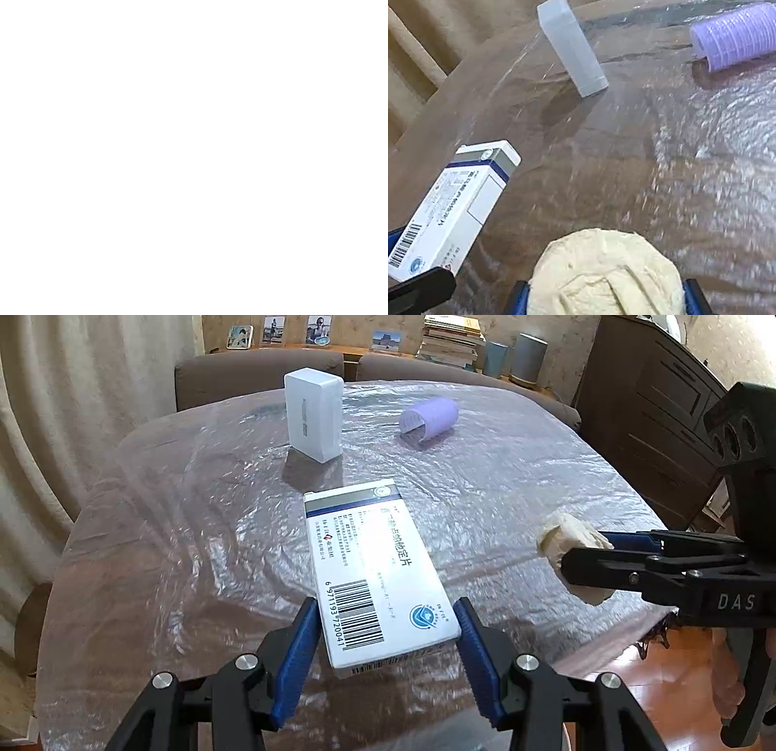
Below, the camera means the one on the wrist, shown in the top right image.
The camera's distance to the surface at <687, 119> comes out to 23.9cm.
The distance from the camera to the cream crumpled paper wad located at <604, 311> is 9.9cm.
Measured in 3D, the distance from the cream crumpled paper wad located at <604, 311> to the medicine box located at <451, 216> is 8.9cm.
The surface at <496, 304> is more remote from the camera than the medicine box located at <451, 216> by 4.8cm.
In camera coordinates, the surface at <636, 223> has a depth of 20.0cm.
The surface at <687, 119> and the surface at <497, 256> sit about 15.6cm from each other.
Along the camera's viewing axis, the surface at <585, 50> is 28.5cm out.
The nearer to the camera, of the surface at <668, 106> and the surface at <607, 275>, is the surface at <607, 275>.
